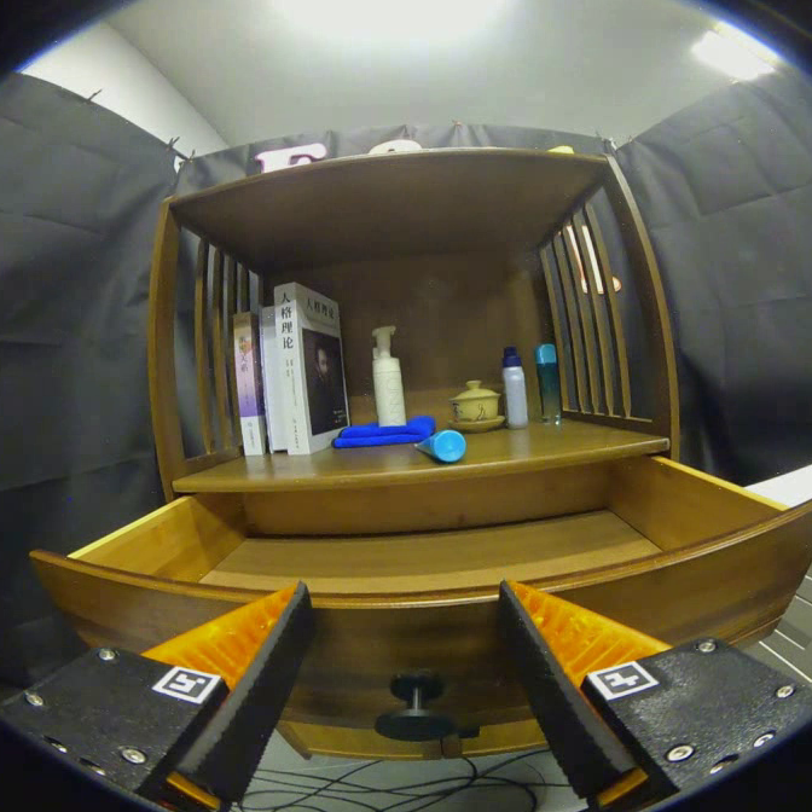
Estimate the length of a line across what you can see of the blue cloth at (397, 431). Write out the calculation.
Physical span ~ 14.6 cm
Opposite edges: (334, 441), (435, 426)
Span in the image = sqrt((435 - 334)**2 + (441 - 426)**2) = 102 px
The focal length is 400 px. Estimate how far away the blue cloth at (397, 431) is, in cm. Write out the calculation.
Distance from the camera = focal length * physical span / span in the image = 400 * 14.6 / 102 = 57.3 cm
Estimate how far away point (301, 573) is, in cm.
38.2
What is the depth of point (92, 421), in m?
0.76
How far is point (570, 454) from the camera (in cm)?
35.5
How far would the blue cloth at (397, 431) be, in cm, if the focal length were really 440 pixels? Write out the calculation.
Distance from the camera = focal length * physical span / span in the image = 440 * 14.6 / 102 = 63.0 cm
